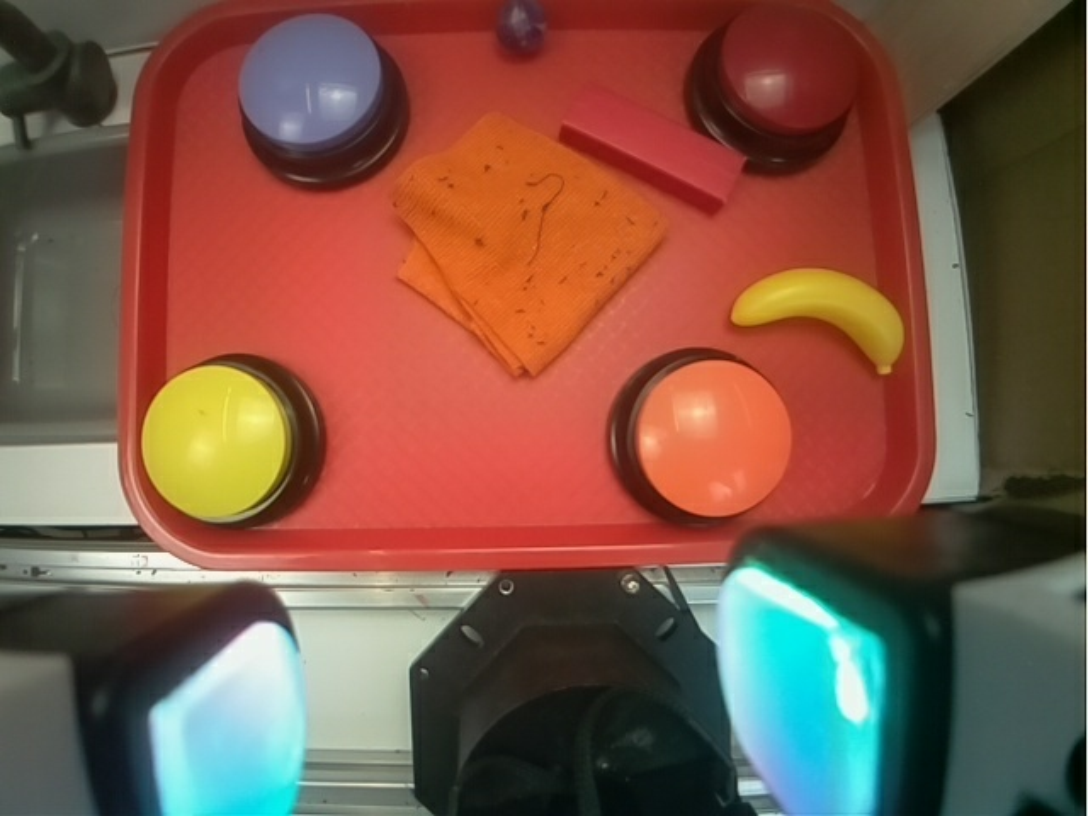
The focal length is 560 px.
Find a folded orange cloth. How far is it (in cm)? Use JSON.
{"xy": [529, 240], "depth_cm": 27.7}
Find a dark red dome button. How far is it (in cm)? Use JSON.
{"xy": [786, 77], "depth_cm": 26.3}
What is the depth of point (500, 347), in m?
0.28
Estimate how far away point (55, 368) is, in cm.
28.7
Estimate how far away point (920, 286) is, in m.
0.28
